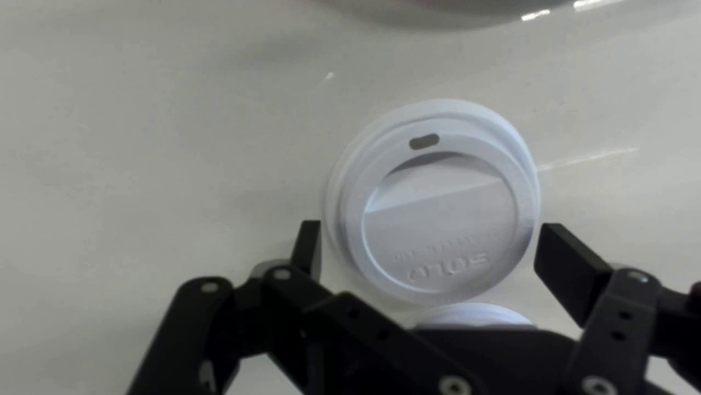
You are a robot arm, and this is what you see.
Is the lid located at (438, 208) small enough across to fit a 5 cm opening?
no
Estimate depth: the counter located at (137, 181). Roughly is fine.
Approximately 17 cm.
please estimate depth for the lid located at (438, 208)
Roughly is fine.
About 16 cm.
